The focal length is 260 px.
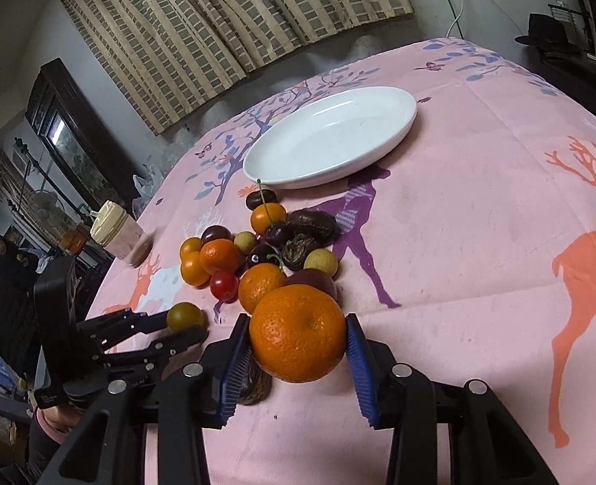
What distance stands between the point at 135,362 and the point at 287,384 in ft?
0.40

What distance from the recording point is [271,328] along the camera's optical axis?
0.10 meters

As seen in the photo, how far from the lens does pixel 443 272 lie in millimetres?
160

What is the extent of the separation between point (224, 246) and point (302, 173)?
0.14 m

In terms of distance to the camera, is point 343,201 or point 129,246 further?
point 129,246

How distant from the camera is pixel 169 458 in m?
0.04

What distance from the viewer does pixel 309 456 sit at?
117 millimetres

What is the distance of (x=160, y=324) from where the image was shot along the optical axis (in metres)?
0.23

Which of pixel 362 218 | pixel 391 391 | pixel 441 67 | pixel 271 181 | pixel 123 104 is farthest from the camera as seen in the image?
pixel 123 104

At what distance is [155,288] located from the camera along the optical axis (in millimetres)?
342

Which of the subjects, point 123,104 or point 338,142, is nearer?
point 338,142

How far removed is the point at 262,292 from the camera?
0.19m

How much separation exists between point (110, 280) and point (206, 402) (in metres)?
0.56

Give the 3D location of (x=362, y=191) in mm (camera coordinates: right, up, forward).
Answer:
(65, 52, 259)

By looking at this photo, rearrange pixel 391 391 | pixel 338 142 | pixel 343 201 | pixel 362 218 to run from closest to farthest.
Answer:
pixel 391 391, pixel 362 218, pixel 343 201, pixel 338 142

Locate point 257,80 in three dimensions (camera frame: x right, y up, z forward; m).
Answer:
(-0.193, 0.777, 1.079)

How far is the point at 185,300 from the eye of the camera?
285 millimetres

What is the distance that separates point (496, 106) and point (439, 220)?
21.5 cm

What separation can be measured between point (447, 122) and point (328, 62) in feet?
3.19

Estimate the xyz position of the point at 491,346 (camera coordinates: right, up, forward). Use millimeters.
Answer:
(109, -57, 110)

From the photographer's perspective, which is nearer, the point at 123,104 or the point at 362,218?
the point at 362,218

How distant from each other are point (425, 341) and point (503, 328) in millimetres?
51

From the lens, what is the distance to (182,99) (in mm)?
1120
